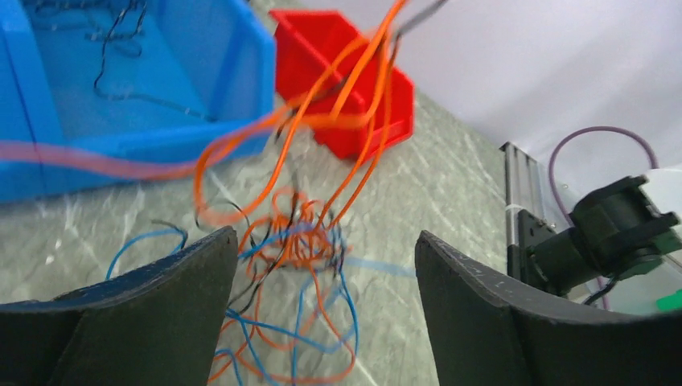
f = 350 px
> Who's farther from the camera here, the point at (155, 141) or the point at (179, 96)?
point at (179, 96)
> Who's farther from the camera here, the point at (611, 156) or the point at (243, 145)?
point at (611, 156)
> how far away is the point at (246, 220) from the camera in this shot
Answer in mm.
291
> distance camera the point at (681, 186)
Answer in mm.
320
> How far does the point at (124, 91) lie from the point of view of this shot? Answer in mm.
303
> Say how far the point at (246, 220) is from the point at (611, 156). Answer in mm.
643
